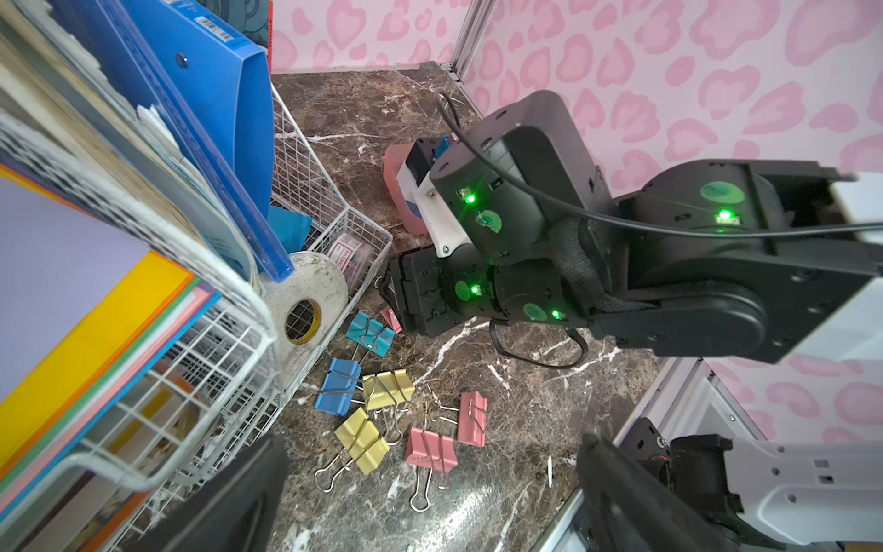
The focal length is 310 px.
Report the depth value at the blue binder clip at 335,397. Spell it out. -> Thirty-two centimetres
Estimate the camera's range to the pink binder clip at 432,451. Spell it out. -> Thirty-two centimetres
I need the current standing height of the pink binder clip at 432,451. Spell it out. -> Three centimetres
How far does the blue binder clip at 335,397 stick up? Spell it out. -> Three centimetres
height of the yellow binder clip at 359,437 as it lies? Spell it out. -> Four centimetres
